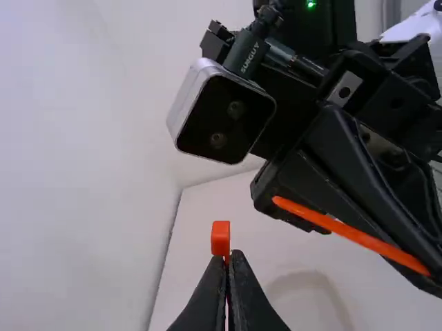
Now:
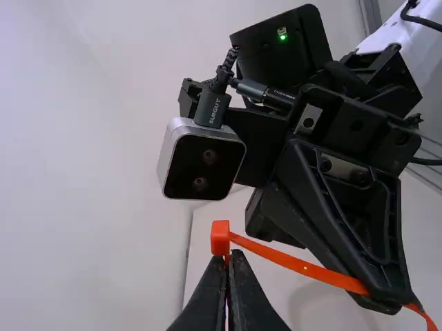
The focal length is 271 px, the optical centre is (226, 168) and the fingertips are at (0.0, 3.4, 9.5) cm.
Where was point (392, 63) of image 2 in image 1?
[417, 55]
